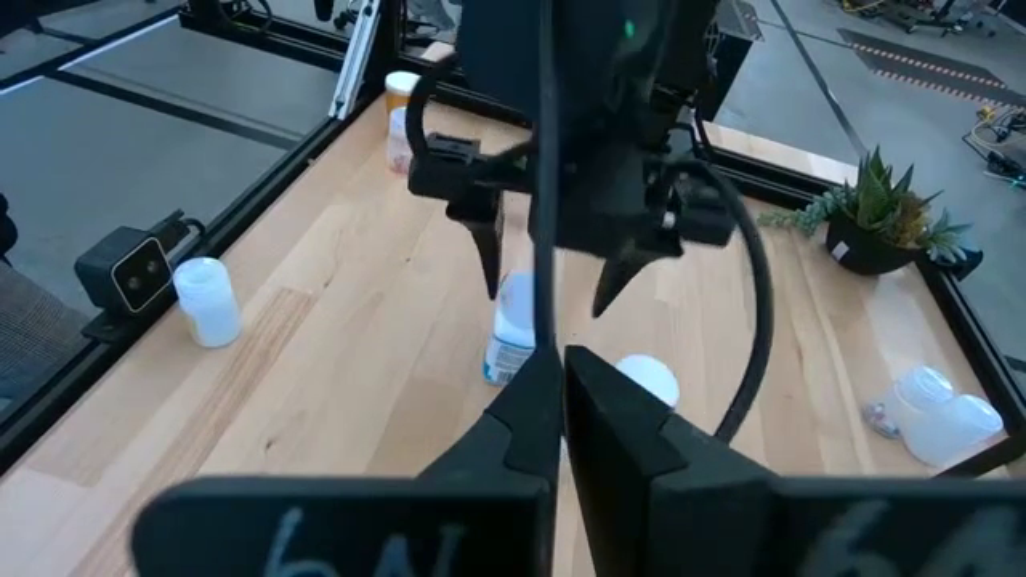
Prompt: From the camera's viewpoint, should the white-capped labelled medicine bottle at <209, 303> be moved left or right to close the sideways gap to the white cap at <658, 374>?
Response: right

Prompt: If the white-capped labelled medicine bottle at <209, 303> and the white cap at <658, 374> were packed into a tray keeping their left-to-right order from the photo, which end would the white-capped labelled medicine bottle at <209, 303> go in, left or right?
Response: left

